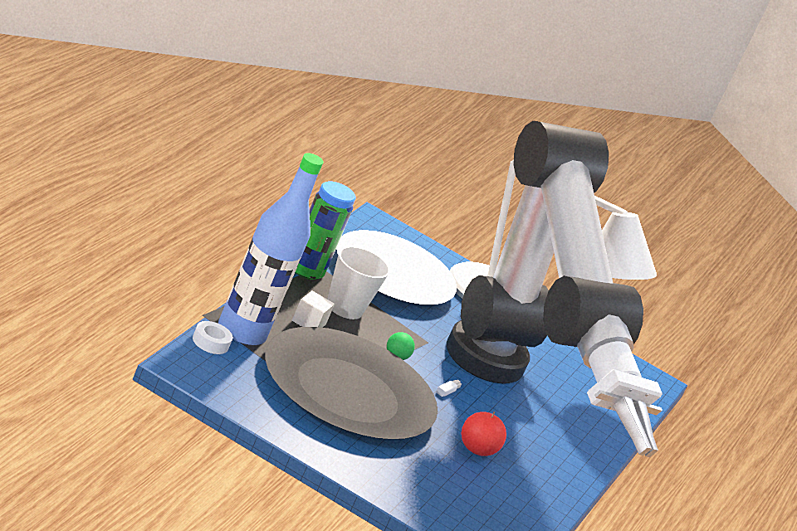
Can you tell how far the bottle at (271, 260) is from the camera? Answer: 344 centimetres.
How far does the jar at (325, 228) sit from the block at (313, 310)? Answer: 16 centimetres.
Determine the distance from the bottle at (271, 260) to the point at (298, 336). Answer: 16 centimetres.
am i right that the ball at (401, 345) is further from camera than the point at (656, 306) Answer: Nope.
the depth at the point at (315, 267)? Answer: 373 centimetres.
